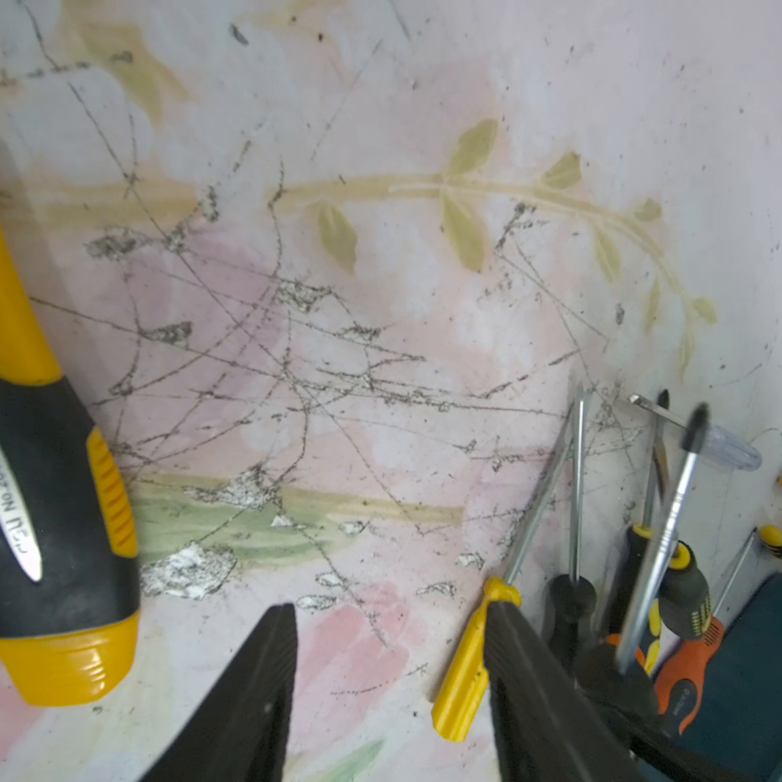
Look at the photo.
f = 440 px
Query: Which way must you shift to be aligned with the yellow screwdriver at (466, 682): left or right?
Result: right
Query: The distance from the gripper fingertips to the yellow-and-black utility knife is what? No need to be exact.
Result: 9 centimeters
Query: Is the yellow screwdriver at (466, 682) still farther away than 10 centimeters along the line the tool tip is pointing?
Result: no
Query: To aim at the yellow screwdriver at (466, 682), must I shift up or down in what my camera sees?
Result: down
